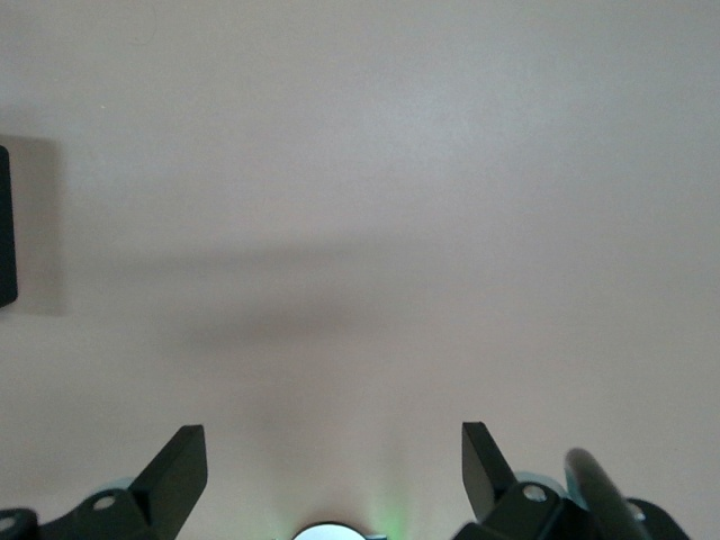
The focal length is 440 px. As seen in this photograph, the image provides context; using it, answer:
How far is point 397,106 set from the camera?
57.4 cm

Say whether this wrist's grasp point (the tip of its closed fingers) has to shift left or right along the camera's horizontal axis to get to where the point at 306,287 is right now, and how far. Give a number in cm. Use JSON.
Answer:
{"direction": "left", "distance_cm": 7.0}

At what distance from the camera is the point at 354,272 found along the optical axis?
623 millimetres

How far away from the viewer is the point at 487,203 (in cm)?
59.8

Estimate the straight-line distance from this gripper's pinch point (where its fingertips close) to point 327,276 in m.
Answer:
0.47

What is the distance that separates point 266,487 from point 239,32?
677 mm

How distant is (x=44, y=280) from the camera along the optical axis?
0.64m

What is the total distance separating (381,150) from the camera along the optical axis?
586 millimetres

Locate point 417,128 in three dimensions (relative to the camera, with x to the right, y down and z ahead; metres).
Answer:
(0.073, -0.190, 0.579)

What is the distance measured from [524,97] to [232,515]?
0.78 metres

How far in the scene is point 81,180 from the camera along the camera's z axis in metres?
0.60

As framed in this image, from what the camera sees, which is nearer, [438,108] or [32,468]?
[438,108]

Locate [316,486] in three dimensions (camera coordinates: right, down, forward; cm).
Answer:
(-7.5, 34.8, 70.1)

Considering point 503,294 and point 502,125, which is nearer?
point 502,125

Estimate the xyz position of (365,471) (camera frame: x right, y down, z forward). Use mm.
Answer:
(3, 320, 692)

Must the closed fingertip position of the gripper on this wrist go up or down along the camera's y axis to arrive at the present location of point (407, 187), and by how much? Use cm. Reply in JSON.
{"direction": "up", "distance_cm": 17.5}

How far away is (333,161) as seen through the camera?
1.938 feet

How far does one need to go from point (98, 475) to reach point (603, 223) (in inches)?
34.27

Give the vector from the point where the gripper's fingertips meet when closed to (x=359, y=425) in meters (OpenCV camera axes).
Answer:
(0.005, 0.180, 0.511)

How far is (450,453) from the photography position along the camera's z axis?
68.1 centimetres

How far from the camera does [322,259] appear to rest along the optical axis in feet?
2.03

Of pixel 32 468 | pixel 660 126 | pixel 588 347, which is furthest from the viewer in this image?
pixel 32 468

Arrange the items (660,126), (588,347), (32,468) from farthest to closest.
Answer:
(32,468), (588,347), (660,126)

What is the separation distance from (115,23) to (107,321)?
412mm

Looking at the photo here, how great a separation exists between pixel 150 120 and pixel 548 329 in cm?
63.1

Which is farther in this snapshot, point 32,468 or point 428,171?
point 32,468

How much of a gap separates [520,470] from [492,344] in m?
0.22
